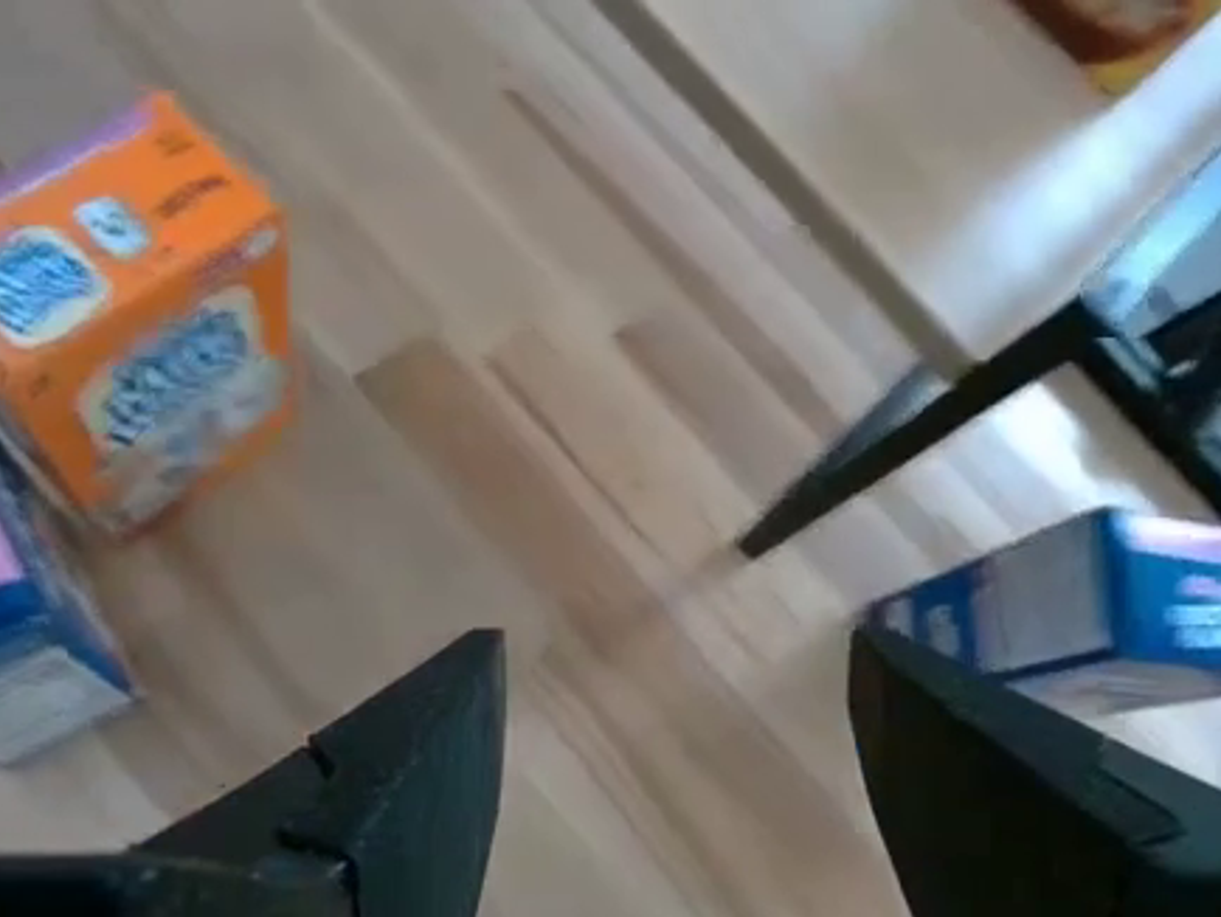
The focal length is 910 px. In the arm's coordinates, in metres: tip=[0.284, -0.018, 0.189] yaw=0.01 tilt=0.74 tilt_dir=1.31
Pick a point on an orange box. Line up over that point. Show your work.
Orange box: at (88, 277)
Spot straight below the gripper: (488, 776)
Offset right in the image ~ -0.101 m
Offset up in the image ~ 0.089 m
Image right, in the arm's axes = (cos(yaw), sin(yaw)) = (cos(0.01), sin(0.01)) = (1.000, 0.010)
Image up, in the arm's axes = (-sin(yaw), cos(yaw)) = (-0.010, 1.000)
Move = offset right * image right + offset up * image up = -0.101 * (1.000, 0.010) + 0.089 * (-0.010, 1.000) = (-0.102, 0.088) m
Target = tip + move = (0.284, -0.018) + (-0.102, 0.088) = (0.182, 0.070) m
Distance to move = sqrt((-0.102)**2 + 0.088**2) = 0.135 m
Already lined up (within 0.02 m)? 0.135 >= 0.02, so no
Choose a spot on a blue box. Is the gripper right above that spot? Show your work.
Blue box: at (1138, 608)
Spot straight below the gripper: (488, 776)
Offset right in the image ~ 0.157 m
Offset up in the image ~ 0.038 m
Image right, in the arm's axes = (cos(yaw), sin(yaw)) = (cos(0.01), sin(0.01)) = (1.000, 0.010)
Image up, in the arm's axes = (-sin(yaw), cos(yaw)) = (-0.010, 1.000)
Move = offset right * image right + offset up * image up = 0.157 * (1.000, 0.010) + 0.038 * (-0.010, 1.000) = (0.157, 0.040) m
Target = tip + move = (0.284, -0.018) + (0.157, 0.040) = (0.441, 0.022) m
Distance to move = sqrt(0.157**2 + 0.040**2) = 0.162 m
Lined up (within 0.02 m)? 0.162 >= 0.02, so no
